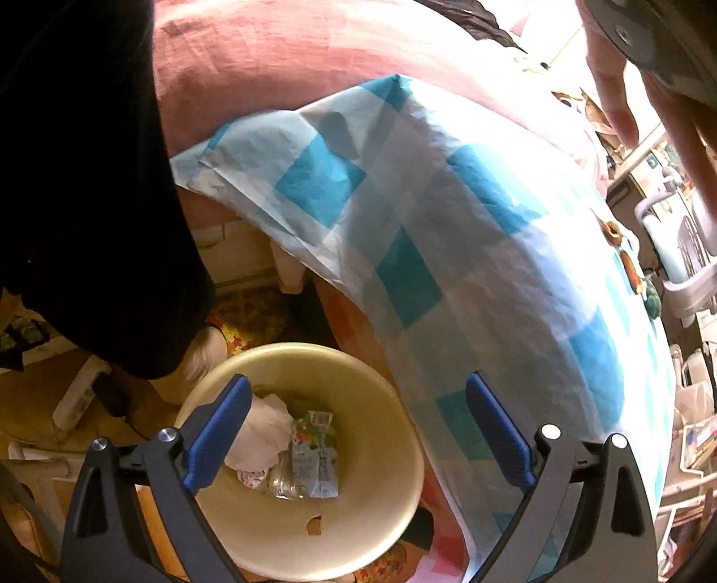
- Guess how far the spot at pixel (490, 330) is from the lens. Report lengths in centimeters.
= 14
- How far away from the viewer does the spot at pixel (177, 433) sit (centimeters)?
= 6
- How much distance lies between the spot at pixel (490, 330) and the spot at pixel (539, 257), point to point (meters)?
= 0.05
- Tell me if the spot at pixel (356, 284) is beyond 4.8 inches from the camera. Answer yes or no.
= Yes
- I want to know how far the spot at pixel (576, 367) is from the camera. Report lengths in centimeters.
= 10
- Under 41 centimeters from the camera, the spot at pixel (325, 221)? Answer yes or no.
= Yes
